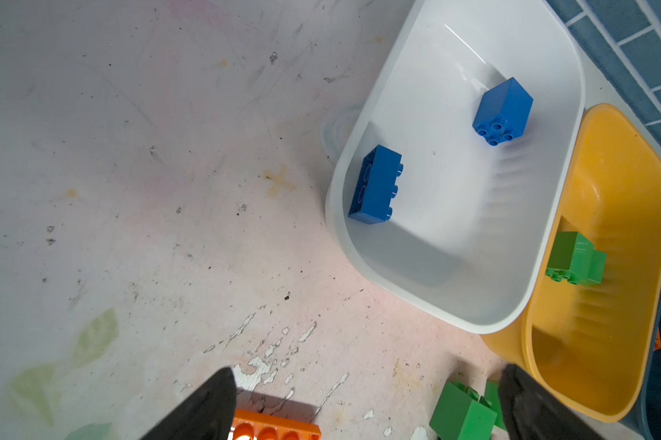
gripper advance to level with the white tub at x=455, y=252: 14.3 cm
distance from fingertips to the green lego at x=575, y=262: 26.0 cm
horizontal and vertical fingertip correction for the small blue lego at x=506, y=101: right 12.4 cm and up 6.6 cm
the white tub at x=455, y=252 left-right relation to gripper: right
